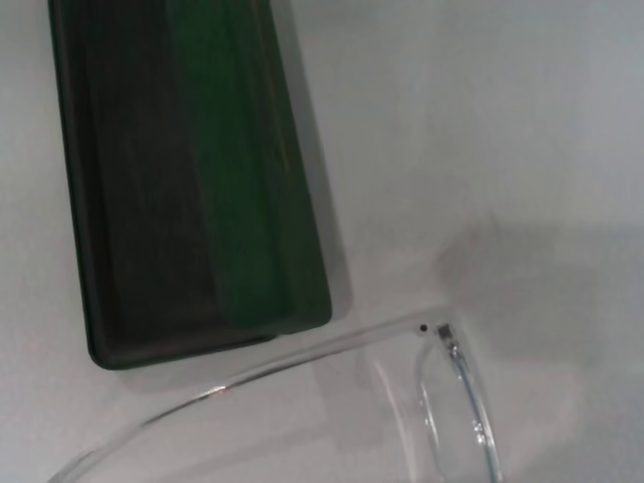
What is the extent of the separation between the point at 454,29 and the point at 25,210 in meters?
0.194

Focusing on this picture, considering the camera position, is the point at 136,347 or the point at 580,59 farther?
the point at 580,59

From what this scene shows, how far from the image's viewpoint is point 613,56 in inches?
10.79

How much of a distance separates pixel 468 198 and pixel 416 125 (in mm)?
39

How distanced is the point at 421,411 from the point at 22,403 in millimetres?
145

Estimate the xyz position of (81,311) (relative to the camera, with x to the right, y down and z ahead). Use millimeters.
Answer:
(-92, 26, 229)

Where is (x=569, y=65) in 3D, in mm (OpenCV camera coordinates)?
(106, -78, 272)

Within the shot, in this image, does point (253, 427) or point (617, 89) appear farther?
point (617, 89)

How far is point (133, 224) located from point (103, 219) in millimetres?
11

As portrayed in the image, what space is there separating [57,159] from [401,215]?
0.454ft

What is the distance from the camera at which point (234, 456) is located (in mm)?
222

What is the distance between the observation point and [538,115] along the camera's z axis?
0.265 metres

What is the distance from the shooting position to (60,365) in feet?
0.735

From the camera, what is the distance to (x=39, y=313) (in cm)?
22.7

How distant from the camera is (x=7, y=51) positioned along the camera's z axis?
25.2 centimetres

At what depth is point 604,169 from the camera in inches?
10.26

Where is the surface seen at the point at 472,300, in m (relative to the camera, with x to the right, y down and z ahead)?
(0.057, 0.023, 0.242)

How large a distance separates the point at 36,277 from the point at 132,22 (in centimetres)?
10.9

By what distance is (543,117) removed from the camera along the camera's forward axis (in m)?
0.265

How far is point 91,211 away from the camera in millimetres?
233

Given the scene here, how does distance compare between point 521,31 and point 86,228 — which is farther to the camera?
point 521,31
